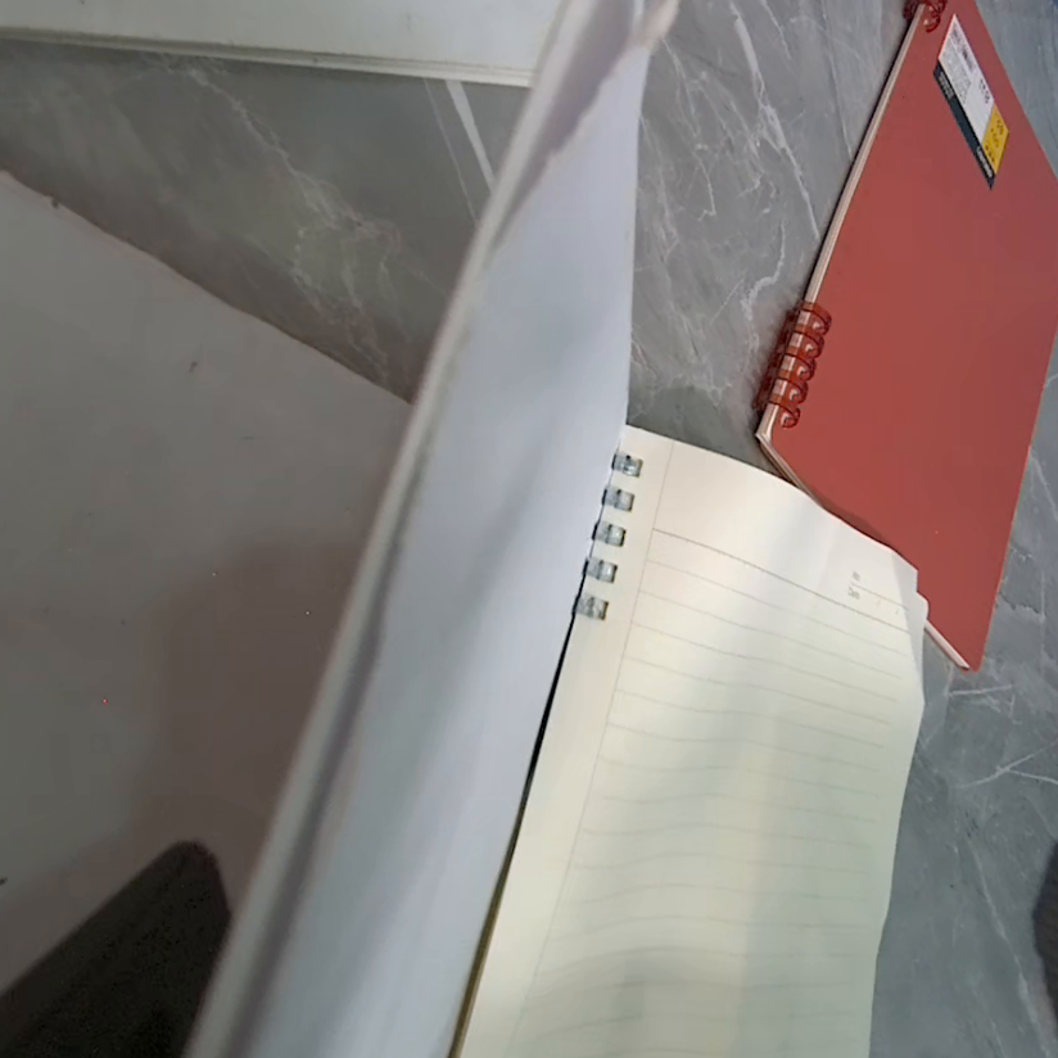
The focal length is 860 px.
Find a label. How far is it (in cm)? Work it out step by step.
Location: (961, 75)
Edge pixels: (943, 39), (1000, 163)
Size in pixels = √((1000 - 943)² + (163 - 39)²) = 136 px
Real size ≈ 6.7 cm
Distance = focal length · real size / size in pixels = 860 · 6.7 / 136 = 42.4 cm
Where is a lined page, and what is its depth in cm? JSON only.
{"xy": [669, 1011], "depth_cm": 25.7}
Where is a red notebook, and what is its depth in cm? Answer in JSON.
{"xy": [900, 390], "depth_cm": 36.4}
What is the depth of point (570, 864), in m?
0.234
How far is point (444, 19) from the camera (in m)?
0.216
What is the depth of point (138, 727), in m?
0.167
